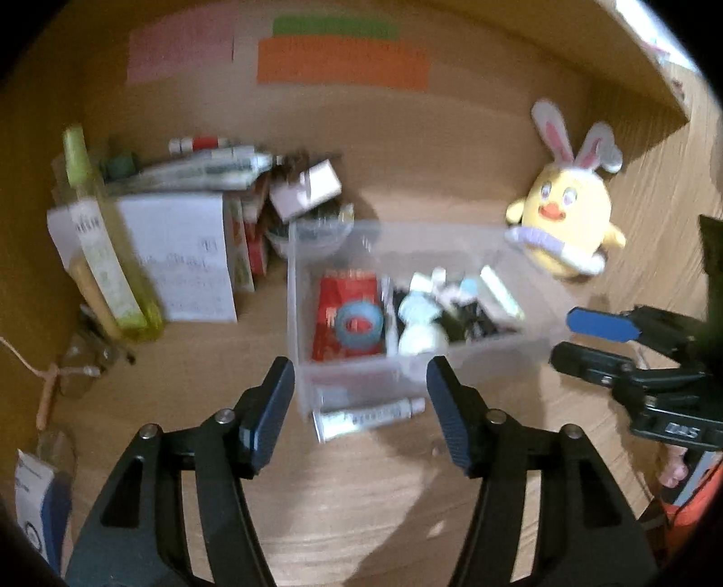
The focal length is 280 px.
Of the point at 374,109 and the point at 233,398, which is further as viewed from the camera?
the point at 374,109

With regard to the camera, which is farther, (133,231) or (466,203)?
(466,203)

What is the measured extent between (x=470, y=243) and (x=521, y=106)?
9.90 inches

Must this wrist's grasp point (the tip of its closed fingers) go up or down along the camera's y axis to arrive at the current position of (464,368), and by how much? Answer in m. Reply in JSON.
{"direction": "down", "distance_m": 0.022}

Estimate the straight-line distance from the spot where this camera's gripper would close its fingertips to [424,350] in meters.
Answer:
0.070

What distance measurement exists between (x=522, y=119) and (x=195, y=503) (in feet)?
1.923

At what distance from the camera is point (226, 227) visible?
20.4cm

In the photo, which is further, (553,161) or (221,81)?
(553,161)

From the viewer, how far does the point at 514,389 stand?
225 millimetres

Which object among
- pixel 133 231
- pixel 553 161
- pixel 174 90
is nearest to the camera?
pixel 133 231

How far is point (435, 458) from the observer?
0.178 metres

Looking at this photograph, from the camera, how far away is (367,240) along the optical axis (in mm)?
282

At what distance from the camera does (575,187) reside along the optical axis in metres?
0.285

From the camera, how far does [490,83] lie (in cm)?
27.3

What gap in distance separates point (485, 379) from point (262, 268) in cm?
25.2

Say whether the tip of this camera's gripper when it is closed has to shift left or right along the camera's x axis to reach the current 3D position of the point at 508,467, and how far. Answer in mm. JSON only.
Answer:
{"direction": "right", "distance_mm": 37}

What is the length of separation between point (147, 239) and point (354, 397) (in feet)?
0.710

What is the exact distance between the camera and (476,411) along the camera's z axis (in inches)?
3.04

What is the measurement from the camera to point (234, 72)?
218 millimetres

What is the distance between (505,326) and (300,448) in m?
0.219

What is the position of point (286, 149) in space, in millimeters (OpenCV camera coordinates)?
(-92, -177, 302)

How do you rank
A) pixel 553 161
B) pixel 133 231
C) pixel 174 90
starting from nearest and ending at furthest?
pixel 133 231
pixel 174 90
pixel 553 161

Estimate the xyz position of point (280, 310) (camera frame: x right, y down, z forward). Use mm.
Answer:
(-83, 18, 278)

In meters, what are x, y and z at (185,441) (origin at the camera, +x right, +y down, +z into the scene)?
(-0.055, 0.046, 0.064)

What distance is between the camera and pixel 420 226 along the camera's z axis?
28.1 cm

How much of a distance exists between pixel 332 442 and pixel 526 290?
0.843ft

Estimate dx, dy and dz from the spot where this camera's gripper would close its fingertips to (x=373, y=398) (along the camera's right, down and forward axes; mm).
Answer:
(9, 44, 64)
